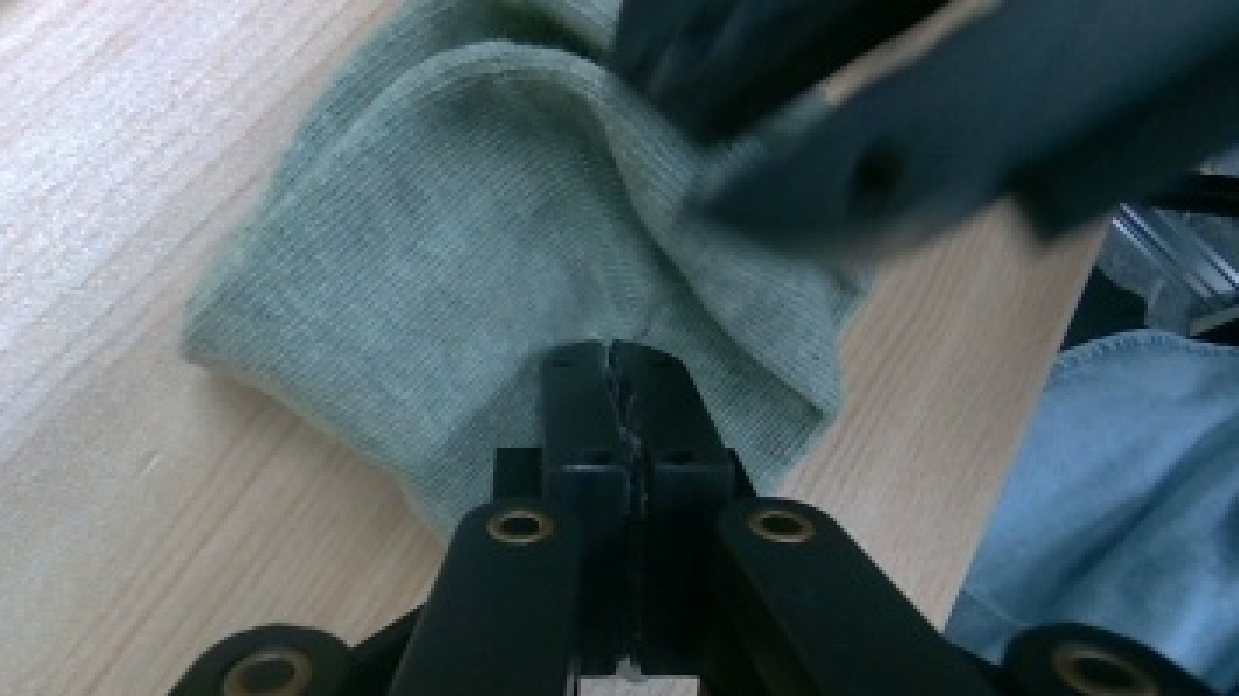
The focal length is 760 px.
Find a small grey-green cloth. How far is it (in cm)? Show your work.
Position in the image: (474, 236)
Endpoints: (310, 115), (811, 436)
Span in the image = √((811 - 310)² + (436 - 115)²) = 595 px
Actual span ≈ 8.6 cm
Depth = focal length × actual span / span in the image = 760 × 8.6 / 595 = 11.0 cm
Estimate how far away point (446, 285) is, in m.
0.10
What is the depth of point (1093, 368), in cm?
24.8
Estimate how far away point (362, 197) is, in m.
0.09
